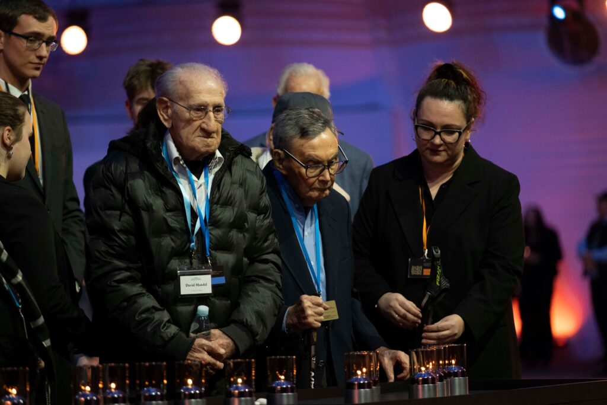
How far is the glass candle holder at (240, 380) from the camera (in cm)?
392.3
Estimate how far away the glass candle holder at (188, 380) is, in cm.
390.7
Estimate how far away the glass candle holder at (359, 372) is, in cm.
425.1
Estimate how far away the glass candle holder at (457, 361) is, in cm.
458.9
